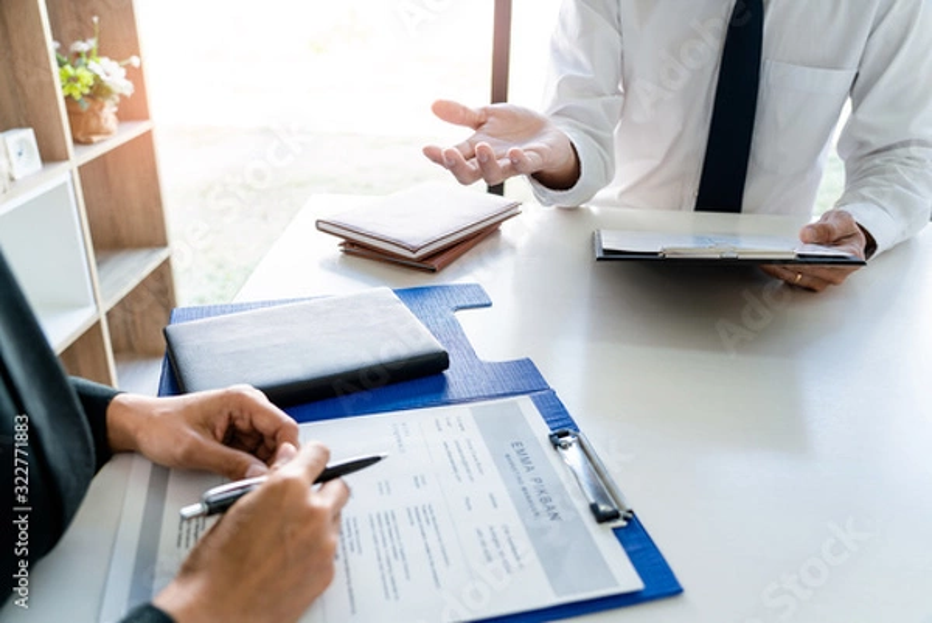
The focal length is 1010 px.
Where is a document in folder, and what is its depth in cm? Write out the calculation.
Location: (713, 249)
Endpoints: (595, 243), (862, 261)
Apparent size = √((862 - 595)² + (261 - 243)²) = 268 px
Actual size ≈ 24.9 cm
Distance from the camera = focal length · actual size / apparent size = 1010 · 24.9 / 268 = 93.8 cm
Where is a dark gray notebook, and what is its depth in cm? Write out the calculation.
Location: (308, 347)
Endpoints: (168, 356), (435, 341)
Apparent size = √((435 - 168)² + (356 - 341)²) = 267 px
Actual size ≈ 22.0 cm
Distance from the camera = focal length · actual size / apparent size = 1010 · 22.0 / 267 = 83.2 cm
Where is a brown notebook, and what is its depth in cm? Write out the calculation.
Location: (420, 219)
Endpoints: (320, 230), (519, 205)
Apparent size = √((519 - 320)² + (230 - 205)²) = 201 px
Actual size ≈ 21.7 cm
Distance from the camera = focal length · actual size / apparent size = 1010 · 21.7 / 201 = 109.0 cm
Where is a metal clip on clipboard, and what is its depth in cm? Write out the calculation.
Location: (592, 477)
Endpoints: (559, 429), (623, 524)
Apparent size = √((623 - 559)² + (524 - 429)²) = 115 px
Actual size ≈ 8.0 cm
Distance from the camera = focal length · actual size / apparent size = 1010 · 8.0 / 115 = 70.3 cm
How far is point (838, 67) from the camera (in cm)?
129.9
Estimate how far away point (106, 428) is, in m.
0.732
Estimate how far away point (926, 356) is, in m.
0.895
